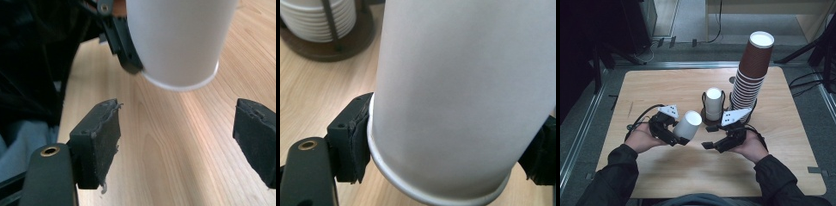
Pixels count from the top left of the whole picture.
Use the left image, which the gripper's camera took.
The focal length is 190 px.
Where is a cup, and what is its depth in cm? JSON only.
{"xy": [178, 40], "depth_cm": 10.4}
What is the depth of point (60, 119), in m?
0.328
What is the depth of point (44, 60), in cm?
34.2
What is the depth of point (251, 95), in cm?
24.7
